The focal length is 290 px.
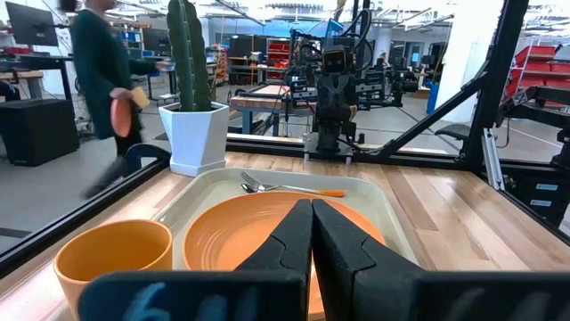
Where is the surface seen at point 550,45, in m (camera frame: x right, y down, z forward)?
(3.853, -1.722, 4.175)

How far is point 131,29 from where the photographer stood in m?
4.71

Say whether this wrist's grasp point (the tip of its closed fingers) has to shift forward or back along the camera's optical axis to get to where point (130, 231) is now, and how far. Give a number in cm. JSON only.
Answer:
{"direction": "forward", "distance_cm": 14.2}

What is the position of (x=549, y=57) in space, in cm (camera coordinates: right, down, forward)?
(385.6, -155.2, 420.4)

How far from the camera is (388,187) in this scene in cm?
60.8

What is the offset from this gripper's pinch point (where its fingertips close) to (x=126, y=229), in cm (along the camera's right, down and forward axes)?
(-15.0, 3.9, 14.1)

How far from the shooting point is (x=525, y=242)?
43.3cm

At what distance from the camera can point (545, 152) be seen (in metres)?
3.19

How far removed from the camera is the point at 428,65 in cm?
439.6

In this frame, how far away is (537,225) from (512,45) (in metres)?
0.39

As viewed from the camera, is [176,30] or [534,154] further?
[534,154]

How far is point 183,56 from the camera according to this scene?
565 millimetres

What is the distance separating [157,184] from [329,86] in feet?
1.29

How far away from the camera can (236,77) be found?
15.387ft

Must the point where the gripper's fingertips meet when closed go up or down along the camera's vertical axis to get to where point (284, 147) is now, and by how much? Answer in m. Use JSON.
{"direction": "up", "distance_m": 0.061}

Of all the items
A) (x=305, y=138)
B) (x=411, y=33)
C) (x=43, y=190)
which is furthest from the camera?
(x=411, y=33)

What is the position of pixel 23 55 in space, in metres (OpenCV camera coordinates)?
(-3.079, -1.253, 3.338)

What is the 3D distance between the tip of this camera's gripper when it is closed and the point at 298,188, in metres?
0.45

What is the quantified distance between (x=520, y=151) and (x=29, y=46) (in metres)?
5.93

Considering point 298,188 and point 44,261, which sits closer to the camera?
point 44,261

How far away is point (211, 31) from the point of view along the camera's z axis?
4.54 metres

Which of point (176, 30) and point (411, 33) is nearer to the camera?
point (176, 30)

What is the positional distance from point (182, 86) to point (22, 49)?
4342mm

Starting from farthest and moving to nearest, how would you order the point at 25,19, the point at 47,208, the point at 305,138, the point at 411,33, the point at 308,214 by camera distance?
the point at 411,33 → the point at 25,19 → the point at 47,208 → the point at 305,138 → the point at 308,214

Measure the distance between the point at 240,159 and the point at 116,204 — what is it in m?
0.31

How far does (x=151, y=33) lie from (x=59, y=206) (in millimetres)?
3614

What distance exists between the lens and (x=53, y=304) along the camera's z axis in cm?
29.3
